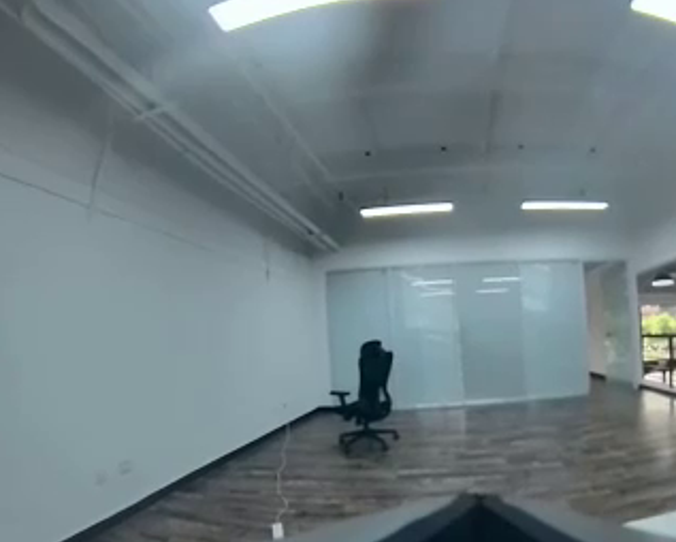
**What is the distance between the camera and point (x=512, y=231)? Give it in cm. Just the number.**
421.1

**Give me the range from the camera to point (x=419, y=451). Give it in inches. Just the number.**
99.3

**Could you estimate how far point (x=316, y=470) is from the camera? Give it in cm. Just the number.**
243.2

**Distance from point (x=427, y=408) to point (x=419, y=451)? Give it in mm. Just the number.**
1664

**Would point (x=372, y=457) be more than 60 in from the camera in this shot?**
Yes.

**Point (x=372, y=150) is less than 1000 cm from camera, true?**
Yes.

